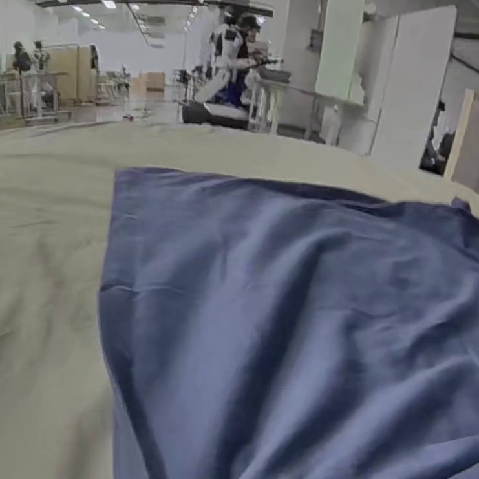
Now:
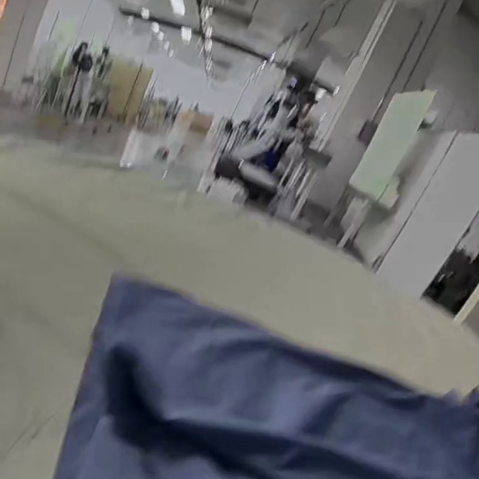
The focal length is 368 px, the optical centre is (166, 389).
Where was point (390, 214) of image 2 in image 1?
[362, 111]
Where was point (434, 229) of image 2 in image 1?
[407, 110]
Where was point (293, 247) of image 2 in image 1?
[270, 142]
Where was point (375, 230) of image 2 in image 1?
[354, 129]
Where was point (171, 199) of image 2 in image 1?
[147, 132]
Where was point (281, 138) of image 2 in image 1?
[235, 70]
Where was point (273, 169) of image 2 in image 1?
[239, 103]
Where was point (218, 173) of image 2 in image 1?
[187, 121]
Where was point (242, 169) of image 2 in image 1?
[208, 110]
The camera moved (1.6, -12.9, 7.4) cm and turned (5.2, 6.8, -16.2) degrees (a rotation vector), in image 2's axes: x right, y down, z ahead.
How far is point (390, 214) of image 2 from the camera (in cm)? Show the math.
Match in image 1: (362, 111)
Lens distortion: too large to triangulate
Depth by eye ≈ 311.3 cm
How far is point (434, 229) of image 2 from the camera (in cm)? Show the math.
Match in image 1: (407, 110)
Lens distortion: too large to triangulate
Depth by eye ≈ 233.6 cm
